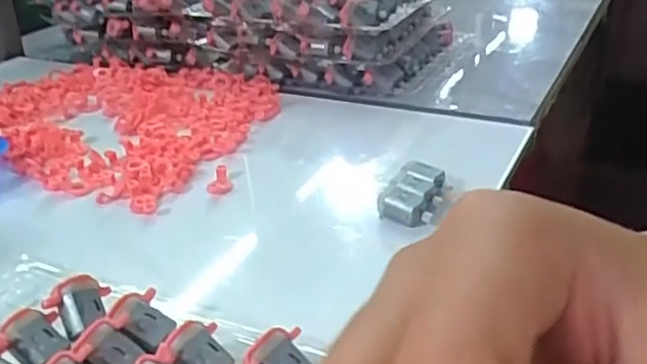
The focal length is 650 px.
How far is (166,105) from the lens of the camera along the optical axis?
1.849ft

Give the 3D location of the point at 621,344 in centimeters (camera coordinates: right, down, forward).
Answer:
(5.4, 2.9, 11.8)

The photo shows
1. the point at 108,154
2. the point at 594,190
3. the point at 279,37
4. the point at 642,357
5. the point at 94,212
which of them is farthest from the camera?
the point at 594,190

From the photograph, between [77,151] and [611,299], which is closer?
[611,299]

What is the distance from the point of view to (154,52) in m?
0.680

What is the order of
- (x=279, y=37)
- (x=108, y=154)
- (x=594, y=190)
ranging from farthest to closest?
(x=594, y=190), (x=279, y=37), (x=108, y=154)

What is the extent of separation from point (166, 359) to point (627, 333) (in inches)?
7.73

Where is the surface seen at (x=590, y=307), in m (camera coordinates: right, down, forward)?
(0.050, 0.023, 0.121)

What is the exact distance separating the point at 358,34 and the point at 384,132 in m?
0.090

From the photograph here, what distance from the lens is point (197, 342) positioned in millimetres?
274

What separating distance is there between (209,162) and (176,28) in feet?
0.779

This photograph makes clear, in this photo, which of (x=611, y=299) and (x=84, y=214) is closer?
(x=611, y=299)

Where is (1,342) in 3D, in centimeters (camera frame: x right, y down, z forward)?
(-13.8, 6.9, 27.9)

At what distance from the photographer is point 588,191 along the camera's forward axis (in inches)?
62.53

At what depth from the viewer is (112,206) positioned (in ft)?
1.398

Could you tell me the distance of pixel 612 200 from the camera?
1.595m

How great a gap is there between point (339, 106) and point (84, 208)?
9.92 inches

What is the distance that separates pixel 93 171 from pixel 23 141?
81 mm

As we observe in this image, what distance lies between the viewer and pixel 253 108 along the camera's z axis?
55.5 centimetres

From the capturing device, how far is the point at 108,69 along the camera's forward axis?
2.164 feet

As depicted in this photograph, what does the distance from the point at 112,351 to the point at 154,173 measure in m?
0.199

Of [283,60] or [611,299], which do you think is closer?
[611,299]

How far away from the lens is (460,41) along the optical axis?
2.618 ft
